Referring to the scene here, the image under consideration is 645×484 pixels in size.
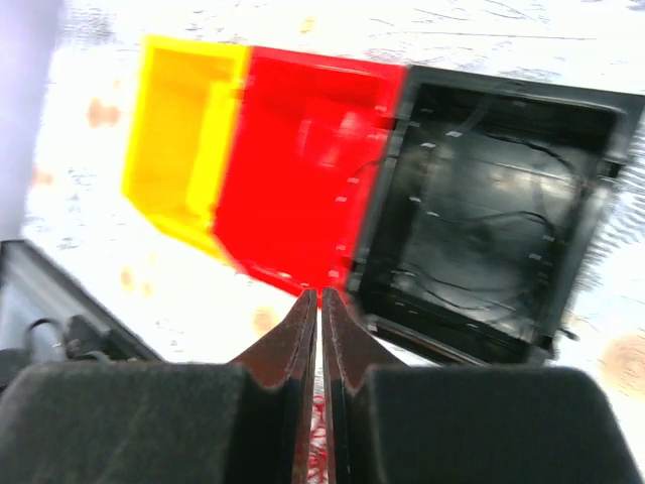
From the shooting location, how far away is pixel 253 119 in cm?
30.0

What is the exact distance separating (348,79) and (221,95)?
0.613 ft

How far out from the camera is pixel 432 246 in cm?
30.0

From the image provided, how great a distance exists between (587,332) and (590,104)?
0.150 m

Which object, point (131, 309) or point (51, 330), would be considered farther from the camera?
point (51, 330)

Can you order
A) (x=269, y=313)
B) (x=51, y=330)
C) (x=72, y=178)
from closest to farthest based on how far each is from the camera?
(x=269, y=313) → (x=72, y=178) → (x=51, y=330)

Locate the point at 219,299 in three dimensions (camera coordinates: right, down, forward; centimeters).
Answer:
(-10.8, 5.6, 41.3)

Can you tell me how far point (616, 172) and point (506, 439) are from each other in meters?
0.202

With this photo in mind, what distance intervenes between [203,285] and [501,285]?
0.292m

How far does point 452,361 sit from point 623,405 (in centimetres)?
11.2

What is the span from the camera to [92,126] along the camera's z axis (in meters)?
0.508

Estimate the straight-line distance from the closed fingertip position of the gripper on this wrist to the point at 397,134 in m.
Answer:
0.127

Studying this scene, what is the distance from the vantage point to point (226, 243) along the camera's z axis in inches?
12.56

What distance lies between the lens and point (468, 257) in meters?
0.288

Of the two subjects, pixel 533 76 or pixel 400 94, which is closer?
pixel 400 94

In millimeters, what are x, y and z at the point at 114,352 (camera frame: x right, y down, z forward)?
(-267, 136, 503)

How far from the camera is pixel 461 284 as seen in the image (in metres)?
0.291

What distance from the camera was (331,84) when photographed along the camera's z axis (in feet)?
0.925

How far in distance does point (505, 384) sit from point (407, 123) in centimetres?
21.7

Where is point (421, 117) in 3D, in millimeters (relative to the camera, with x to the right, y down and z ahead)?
(62, -81, 247)

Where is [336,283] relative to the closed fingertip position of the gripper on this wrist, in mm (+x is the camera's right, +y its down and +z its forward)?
(10, 5, 108)

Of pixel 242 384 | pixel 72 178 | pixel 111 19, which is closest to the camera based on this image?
pixel 242 384

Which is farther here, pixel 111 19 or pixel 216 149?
pixel 111 19

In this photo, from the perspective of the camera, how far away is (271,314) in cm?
38.0

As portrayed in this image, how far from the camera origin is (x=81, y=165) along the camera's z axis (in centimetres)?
52.4

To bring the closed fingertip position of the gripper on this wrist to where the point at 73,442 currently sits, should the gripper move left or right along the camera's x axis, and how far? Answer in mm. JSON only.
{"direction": "left", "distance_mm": 18}

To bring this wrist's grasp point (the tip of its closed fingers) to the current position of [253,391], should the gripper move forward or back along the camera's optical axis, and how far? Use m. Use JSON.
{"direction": "back", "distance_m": 0.113}
